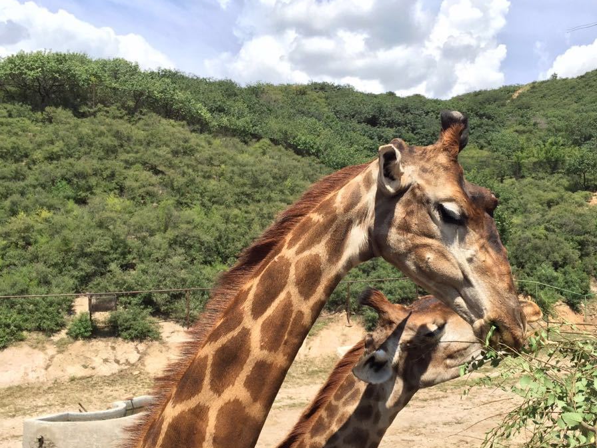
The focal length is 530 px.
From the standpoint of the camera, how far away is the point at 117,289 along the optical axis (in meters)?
16.4

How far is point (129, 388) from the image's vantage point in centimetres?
1314

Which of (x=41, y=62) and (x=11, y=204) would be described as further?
(x=41, y=62)

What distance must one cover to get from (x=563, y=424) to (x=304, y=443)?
195cm

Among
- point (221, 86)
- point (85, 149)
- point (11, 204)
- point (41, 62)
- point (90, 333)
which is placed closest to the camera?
point (90, 333)

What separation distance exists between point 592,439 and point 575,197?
3110 centimetres

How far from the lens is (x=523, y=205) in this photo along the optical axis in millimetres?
28404

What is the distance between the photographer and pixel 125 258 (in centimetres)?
1796

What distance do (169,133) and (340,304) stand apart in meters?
15.8

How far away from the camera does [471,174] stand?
29.0 meters

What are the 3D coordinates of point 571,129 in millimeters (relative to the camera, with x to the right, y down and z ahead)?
(23040, -8018, 43490)

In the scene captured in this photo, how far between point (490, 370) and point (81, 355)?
1026cm

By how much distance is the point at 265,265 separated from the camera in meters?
2.72

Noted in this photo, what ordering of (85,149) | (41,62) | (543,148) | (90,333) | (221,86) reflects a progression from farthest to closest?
1. (221,86)
2. (543,148)
3. (41,62)
4. (85,149)
5. (90,333)

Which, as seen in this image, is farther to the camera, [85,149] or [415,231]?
[85,149]

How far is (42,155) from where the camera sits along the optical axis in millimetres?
23720

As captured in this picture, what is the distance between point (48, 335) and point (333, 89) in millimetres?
54403

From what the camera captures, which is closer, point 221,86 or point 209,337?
point 209,337

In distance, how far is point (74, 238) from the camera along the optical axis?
17.9m

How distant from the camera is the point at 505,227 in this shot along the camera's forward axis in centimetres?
2249

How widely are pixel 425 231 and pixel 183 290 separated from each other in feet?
45.0

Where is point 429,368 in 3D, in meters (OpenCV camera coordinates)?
(1.12, 1.23, 4.42)

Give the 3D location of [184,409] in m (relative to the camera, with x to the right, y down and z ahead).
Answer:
(-0.50, 0.82, 2.36)
